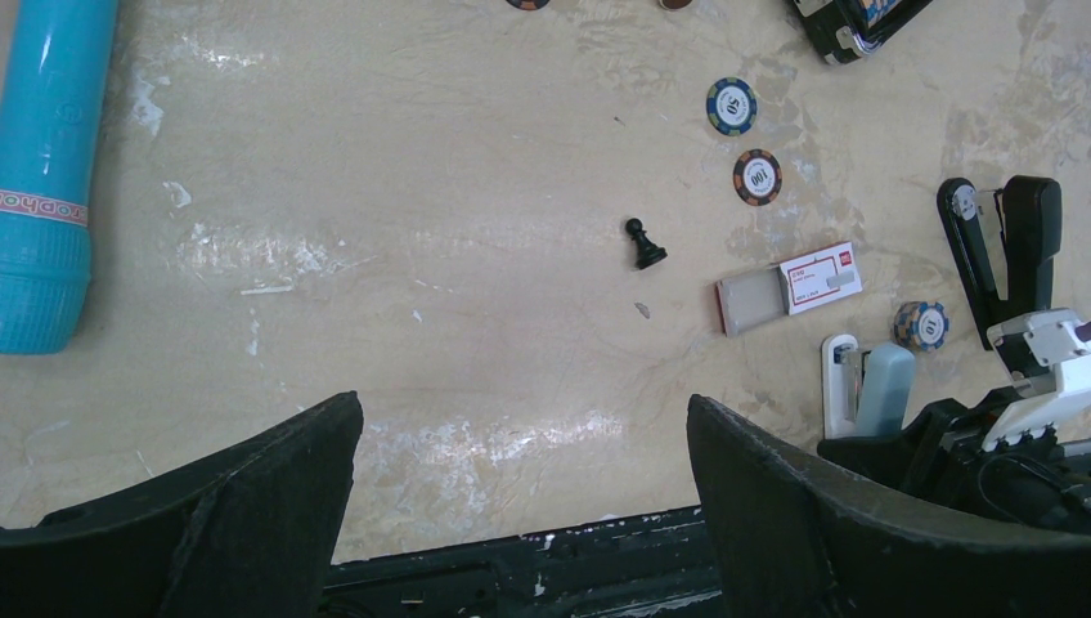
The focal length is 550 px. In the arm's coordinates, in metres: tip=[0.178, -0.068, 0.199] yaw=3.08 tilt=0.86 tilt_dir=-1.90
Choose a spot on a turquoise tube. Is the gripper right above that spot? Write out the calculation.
Turquoise tube: at (62, 41)
Spot straight below the gripper: (444, 346)
Error right in the image ≈ -0.172 m
Error up in the image ≈ 0.142 m
Image right, in the arm's axes = (cos(yaw), sin(yaw)) = (cos(3.08), sin(3.08)) = (-0.998, 0.062)
Image up, in the arm's axes = (-sin(yaw), cos(yaw)) = (-0.062, -0.998)
Move = error right · image right + error up · image up = -0.172 · (-0.998, 0.062) + 0.142 · (-0.062, -0.998) = (0.163, -0.152) m
Target = tip + move = (0.178, -0.068) + (0.163, -0.152) = (0.341, -0.220) m
Distance to move = √(0.163² + (-0.152)²) = 0.223 m
Lined up (within 0.02 m)? 0.223 ≥ 0.02, so no
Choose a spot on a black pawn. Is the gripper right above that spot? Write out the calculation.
Black pawn: at (649, 251)
Spot straight below the gripper: (444, 346)
Error right in the image ≈ 0.127 m
Error up in the image ≈ 0.059 m
Image right, in the arm's axes = (cos(yaw), sin(yaw)) = (cos(3.08), sin(3.08)) = (-0.998, 0.062)
Image up, in the arm's axes = (-sin(yaw), cos(yaw)) = (-0.062, -0.998)
Move = error right · image right + error up · image up = 0.127 · (-0.998, 0.062) + 0.059 · (-0.062, -0.998) = (-0.130, -0.051) m
Target = tip + move = (0.178, -0.068) + (-0.130, -0.051) = (0.048, -0.119) m
Distance to move = √((-0.130)² + (-0.051)²) = 0.140 m
Lined up (within 0.02 m)? 0.140 ≥ 0.02, so no
